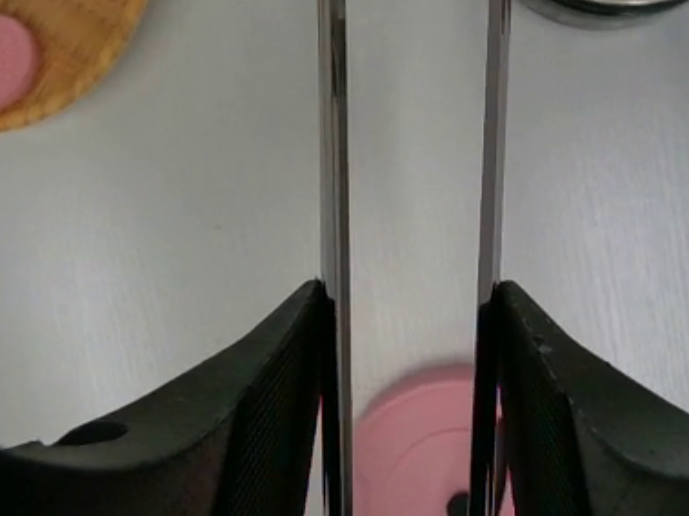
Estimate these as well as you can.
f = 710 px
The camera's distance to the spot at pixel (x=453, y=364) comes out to 13.1in.
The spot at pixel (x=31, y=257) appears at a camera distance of 14.3in.
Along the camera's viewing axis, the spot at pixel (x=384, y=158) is 12.8in out.
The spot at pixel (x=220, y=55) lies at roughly 13.1in from the camera.
